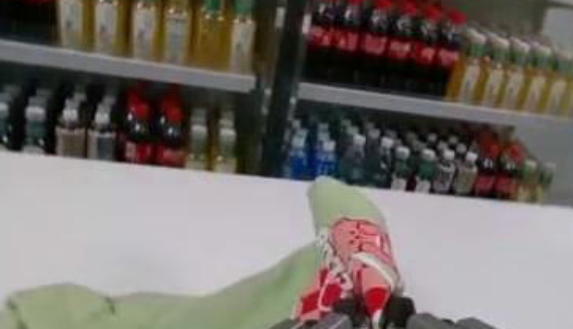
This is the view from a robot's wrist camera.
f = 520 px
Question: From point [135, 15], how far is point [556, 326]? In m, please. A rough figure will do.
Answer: 1.1

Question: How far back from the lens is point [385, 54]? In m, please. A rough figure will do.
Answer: 1.3

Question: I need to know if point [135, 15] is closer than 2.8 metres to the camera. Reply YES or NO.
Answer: YES

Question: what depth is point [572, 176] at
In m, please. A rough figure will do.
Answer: 1.6

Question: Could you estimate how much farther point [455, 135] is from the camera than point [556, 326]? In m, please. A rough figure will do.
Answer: 1.2

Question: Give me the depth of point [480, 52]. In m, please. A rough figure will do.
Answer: 1.4

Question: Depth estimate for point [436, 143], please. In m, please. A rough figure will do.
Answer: 1.6

